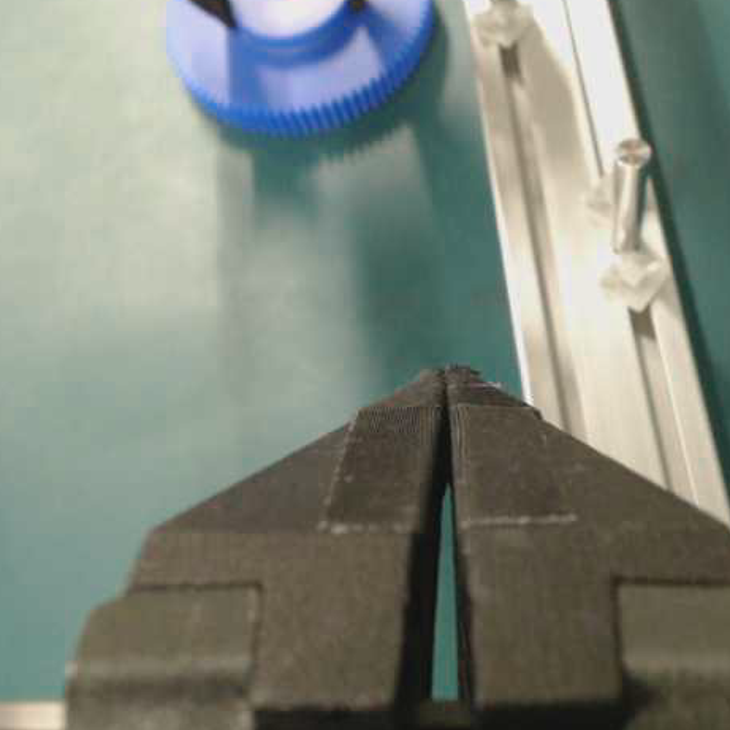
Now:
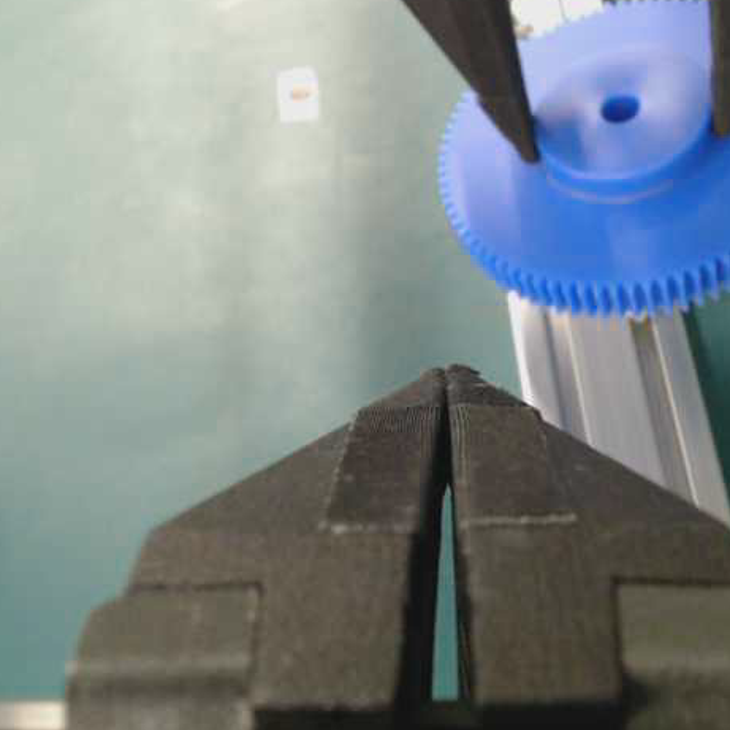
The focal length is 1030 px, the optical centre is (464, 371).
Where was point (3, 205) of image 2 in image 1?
out of view
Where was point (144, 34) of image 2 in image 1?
[136, 8]
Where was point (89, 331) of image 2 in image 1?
[89, 320]
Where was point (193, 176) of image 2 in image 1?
[190, 159]
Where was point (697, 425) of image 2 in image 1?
[698, 422]
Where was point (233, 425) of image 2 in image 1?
[236, 416]
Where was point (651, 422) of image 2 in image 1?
[652, 418]
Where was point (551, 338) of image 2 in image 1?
[553, 331]
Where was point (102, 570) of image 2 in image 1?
[109, 563]
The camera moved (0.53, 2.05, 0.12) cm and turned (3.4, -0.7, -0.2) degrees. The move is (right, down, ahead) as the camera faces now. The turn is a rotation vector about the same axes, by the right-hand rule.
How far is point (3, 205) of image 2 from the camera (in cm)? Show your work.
Same point in image 1: out of view, so can't triangulate
Depth by eye ≈ 46.4 cm
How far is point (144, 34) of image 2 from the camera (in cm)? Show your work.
Same point in image 1: (136, 8)
Lens distortion: small
Corrected for the turn = (136, 8) rotated by (-3.4, 0.7, 0.2) degrees = (157, 76)
Disparity in y = 76 - 34 = 42 px
Pixels from centre = 76 - 371 = -295 px
Depth = (focal length · move down - pixels from centre · move ahead) / disparity = (1030 · 2.05 - (-295) · 0.12) / 42 = (2111.5 - (-35.4)) / 42 = 2146.9 / 42 = 51.1 cm
